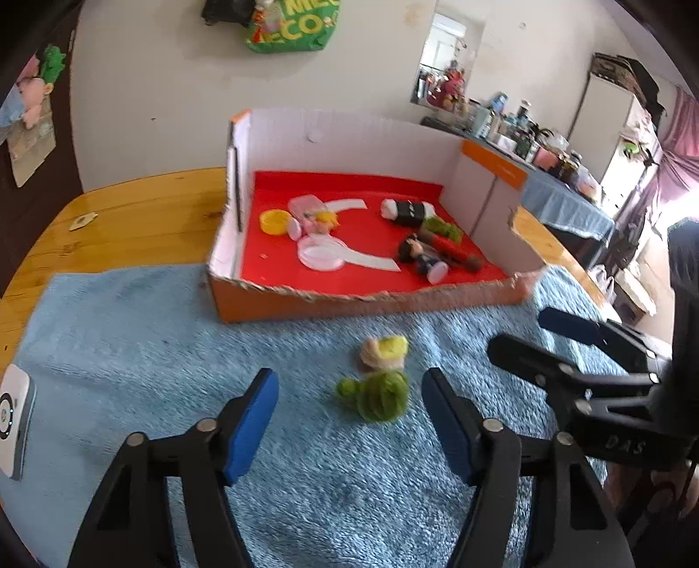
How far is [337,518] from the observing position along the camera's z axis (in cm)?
10.3

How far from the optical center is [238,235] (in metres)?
0.22

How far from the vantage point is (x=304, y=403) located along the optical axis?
0.14 metres

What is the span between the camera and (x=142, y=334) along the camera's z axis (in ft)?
0.49

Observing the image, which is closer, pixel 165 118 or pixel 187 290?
pixel 187 290

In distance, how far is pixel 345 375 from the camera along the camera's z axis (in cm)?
16.1

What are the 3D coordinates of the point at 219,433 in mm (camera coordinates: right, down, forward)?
(-40, 40, 69)

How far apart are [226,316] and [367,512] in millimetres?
148

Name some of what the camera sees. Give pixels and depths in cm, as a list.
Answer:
- cardboard box (371, 302): 18.4 cm
- green dress (378, 396): 13.6 cm
- blue towel (131, 350): 13.8 cm

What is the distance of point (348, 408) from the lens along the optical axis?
0.481 ft

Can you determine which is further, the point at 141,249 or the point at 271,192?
the point at 271,192

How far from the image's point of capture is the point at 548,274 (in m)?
0.30

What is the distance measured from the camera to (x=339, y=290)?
201 millimetres

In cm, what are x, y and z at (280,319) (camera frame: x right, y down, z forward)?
(-4.7, 1.1, 17.9)

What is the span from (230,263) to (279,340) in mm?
72

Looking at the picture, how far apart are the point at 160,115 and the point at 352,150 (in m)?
1.19

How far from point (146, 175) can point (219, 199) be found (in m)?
1.20

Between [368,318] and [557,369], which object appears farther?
[368,318]
